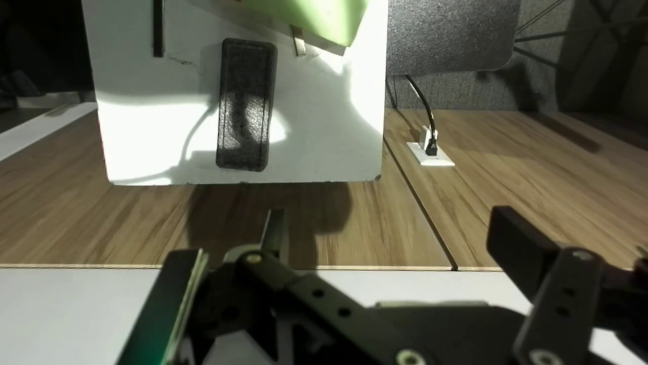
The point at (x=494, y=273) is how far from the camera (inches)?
Its depth is about 21 inches.
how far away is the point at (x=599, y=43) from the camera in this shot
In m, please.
It's 1.24 metres away.
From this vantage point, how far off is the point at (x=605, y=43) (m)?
It's about 1.24 metres away.
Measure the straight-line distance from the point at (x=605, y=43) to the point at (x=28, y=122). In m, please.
My estimate is 1.86 metres.
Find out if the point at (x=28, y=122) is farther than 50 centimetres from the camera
yes
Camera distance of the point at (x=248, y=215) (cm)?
Roughly 68 centimetres.
